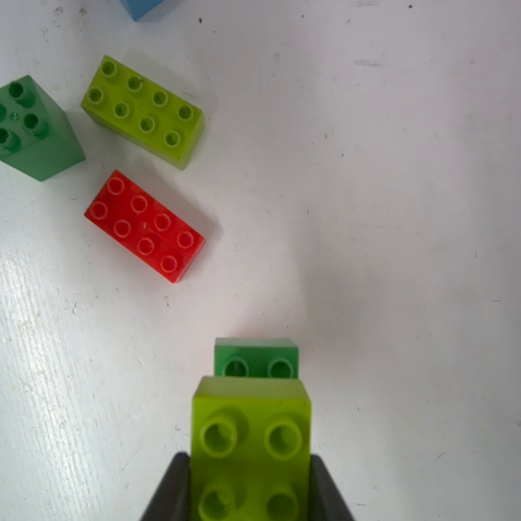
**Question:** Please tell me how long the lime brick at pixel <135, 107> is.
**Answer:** I'd guess 66 mm.

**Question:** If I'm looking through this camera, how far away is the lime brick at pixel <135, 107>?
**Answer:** 198 mm, roughly.

